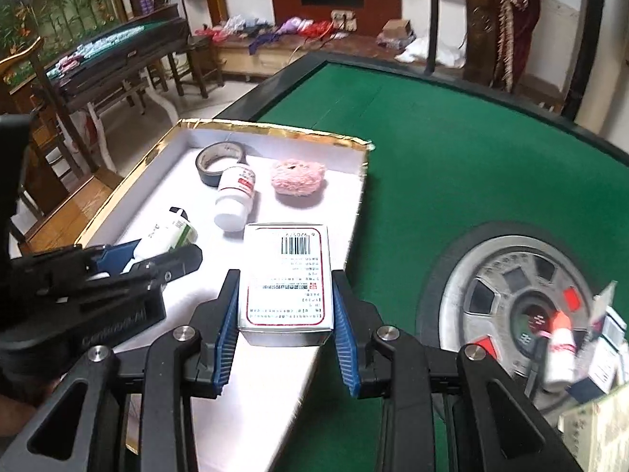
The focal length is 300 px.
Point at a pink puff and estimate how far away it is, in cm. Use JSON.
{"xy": [293, 177], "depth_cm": 27.2}
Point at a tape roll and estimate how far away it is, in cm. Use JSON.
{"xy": [224, 149], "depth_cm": 33.8}
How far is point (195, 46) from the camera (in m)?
1.790
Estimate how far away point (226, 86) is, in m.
2.314
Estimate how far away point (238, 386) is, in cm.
17.7
